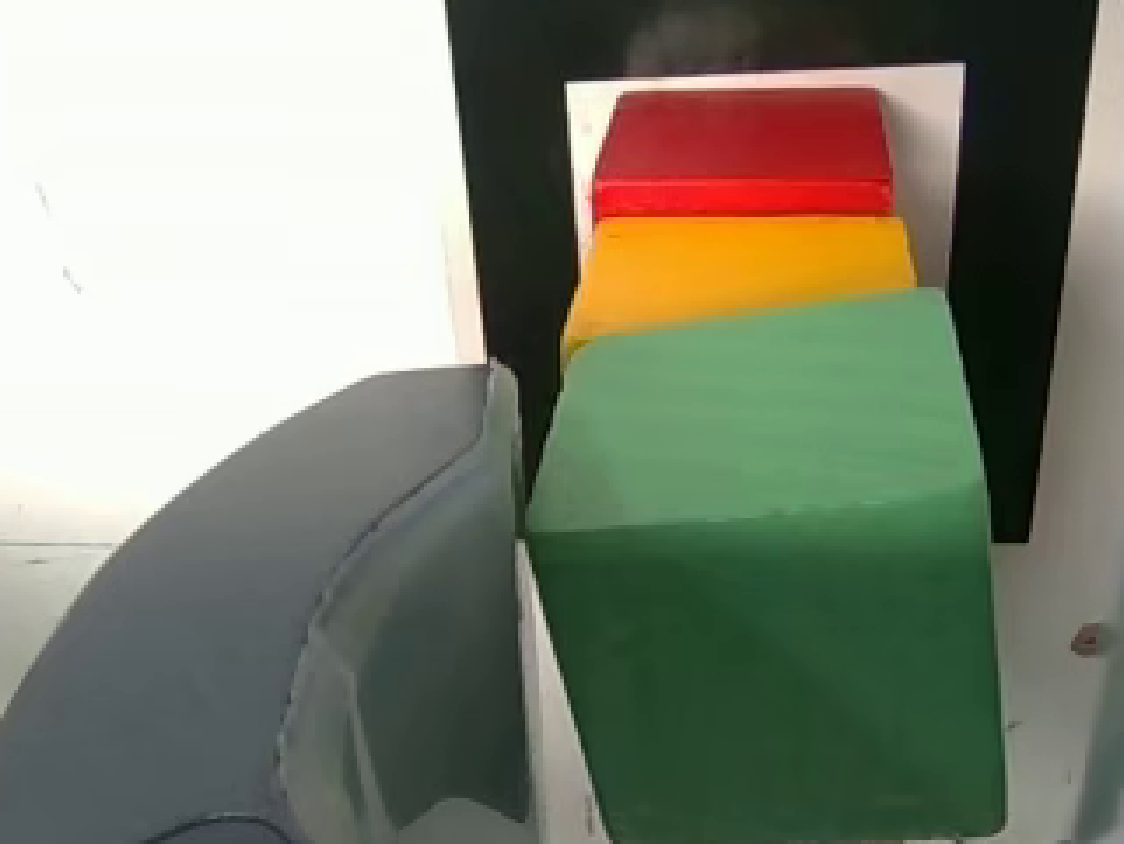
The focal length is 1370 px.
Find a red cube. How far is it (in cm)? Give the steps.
Location: (688, 152)
Edge pixels: (599, 154), (886, 151)
Size in pixels = sqrt((886 - 599)^2 + (154 - 151)^2) = 287 px
Actual size ≈ 4.0 cm
Distance = focal length * actual size / size in pixels = 1370 * 4.0 / 287 = 19.1 cm
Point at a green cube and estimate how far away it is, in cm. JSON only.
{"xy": [758, 520], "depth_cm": 11.6}
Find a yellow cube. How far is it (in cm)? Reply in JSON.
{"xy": [656, 274], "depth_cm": 16.9}
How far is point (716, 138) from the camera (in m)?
0.198
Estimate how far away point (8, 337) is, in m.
0.263
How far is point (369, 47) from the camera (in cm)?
22.0
